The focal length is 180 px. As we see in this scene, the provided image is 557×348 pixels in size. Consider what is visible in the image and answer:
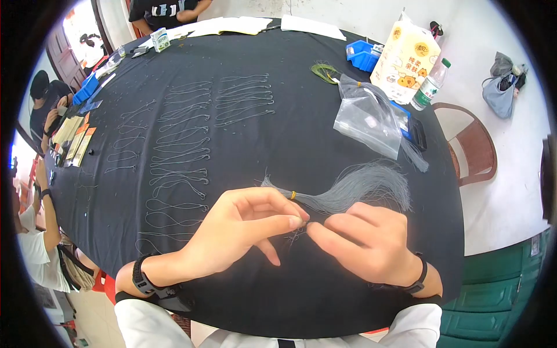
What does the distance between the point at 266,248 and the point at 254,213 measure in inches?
1.57

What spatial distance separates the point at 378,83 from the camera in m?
0.415

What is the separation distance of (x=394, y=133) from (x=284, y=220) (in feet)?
1.125

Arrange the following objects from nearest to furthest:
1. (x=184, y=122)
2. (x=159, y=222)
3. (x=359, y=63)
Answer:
1. (x=159, y=222)
2. (x=184, y=122)
3. (x=359, y=63)

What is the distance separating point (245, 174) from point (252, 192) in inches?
5.86

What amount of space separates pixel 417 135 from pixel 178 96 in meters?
0.651

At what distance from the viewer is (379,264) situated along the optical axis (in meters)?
0.114

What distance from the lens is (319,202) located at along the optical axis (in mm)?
297

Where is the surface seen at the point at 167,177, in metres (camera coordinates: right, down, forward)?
(-0.218, -0.004, 0.283)

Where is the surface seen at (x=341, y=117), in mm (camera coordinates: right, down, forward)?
(116, -126, 331)

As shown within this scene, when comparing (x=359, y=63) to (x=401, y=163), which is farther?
(x=359, y=63)

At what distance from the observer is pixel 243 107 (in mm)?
361

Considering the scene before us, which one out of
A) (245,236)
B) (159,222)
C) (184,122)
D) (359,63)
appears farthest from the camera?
(359,63)

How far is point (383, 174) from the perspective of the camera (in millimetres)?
333

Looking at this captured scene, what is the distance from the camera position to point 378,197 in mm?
315

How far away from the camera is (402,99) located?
0.422 m

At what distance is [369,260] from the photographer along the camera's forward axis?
4.60 inches

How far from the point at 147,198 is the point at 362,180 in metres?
0.414

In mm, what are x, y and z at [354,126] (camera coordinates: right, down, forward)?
(145, -107, 331)

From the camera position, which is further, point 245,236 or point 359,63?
point 359,63

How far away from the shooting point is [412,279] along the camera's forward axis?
15.7 centimetres

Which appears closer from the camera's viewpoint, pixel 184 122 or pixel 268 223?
pixel 268 223

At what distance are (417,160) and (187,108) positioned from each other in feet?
1.874
